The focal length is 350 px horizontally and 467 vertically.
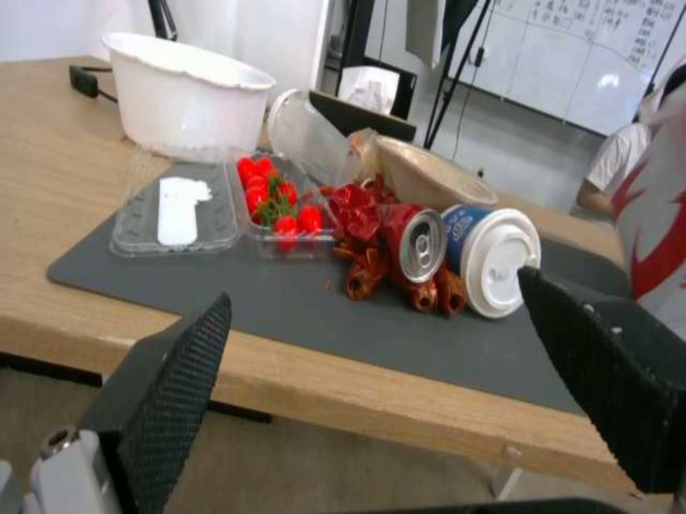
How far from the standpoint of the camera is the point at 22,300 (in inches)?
8.10

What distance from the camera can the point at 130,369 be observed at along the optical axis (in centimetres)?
7.9

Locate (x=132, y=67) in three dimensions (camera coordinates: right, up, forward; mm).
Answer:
(-239, 166, 381)

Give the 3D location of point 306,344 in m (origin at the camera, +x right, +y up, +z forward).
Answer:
(-0.027, -0.043, 0.246)

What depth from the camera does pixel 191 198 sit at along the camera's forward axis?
353 millimetres

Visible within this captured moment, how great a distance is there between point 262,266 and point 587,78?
2.88 metres

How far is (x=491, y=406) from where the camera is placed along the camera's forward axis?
0.25m

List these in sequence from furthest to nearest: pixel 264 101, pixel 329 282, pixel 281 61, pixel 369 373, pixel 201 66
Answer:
pixel 281 61
pixel 201 66
pixel 264 101
pixel 329 282
pixel 369 373

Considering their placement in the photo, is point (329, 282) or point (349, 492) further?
point (349, 492)

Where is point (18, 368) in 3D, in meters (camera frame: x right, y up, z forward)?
(-0.923, -0.220, 0.958)

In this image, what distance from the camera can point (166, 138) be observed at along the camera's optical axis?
1.352ft

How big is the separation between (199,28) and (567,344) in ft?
2.62

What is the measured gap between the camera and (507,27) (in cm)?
226.8

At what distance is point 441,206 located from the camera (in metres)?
0.44

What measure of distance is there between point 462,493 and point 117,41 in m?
1.21

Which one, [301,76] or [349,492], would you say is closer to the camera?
[301,76]

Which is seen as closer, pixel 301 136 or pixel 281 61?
pixel 301 136

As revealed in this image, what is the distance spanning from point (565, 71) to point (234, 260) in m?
2.80

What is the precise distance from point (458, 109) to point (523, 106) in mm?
482

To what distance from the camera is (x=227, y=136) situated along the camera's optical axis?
432 mm

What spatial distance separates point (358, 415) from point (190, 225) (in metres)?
0.20

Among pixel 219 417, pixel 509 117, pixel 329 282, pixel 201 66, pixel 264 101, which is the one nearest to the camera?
pixel 329 282

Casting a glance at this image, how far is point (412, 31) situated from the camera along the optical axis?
1365 mm
